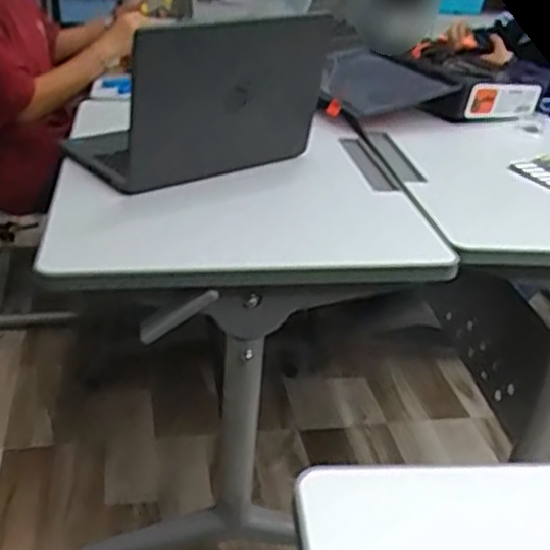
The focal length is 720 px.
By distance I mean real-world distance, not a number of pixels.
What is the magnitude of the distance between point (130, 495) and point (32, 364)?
51.1 cm

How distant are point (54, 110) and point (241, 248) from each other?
1.726 feet

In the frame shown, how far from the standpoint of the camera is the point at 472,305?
4.400 ft

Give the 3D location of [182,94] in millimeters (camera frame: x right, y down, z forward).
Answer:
(-115, -224, 891)

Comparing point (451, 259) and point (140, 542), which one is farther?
point (140, 542)

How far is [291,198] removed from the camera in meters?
1.134

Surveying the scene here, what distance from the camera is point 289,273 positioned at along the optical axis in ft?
2.675

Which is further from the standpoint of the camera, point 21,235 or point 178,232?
point 21,235

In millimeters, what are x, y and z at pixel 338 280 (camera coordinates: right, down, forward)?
(73, 6, 833)

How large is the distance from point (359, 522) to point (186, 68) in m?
0.576

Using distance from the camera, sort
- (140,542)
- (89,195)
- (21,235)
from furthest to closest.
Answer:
(21,235), (140,542), (89,195)

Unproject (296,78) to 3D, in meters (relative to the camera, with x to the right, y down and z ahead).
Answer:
(0.029, -0.266, 0.975)

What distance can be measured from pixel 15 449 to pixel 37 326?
439mm

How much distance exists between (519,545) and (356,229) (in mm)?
783

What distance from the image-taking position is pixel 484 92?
51.38 inches

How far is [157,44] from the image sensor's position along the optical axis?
2.731 ft

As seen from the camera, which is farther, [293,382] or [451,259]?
[293,382]

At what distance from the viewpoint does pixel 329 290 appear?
2.802ft

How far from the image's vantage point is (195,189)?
3.240ft

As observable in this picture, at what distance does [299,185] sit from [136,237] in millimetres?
275

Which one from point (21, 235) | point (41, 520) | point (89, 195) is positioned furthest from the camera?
point (21, 235)

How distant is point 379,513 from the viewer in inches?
20.64

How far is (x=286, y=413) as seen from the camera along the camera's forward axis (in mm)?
1718
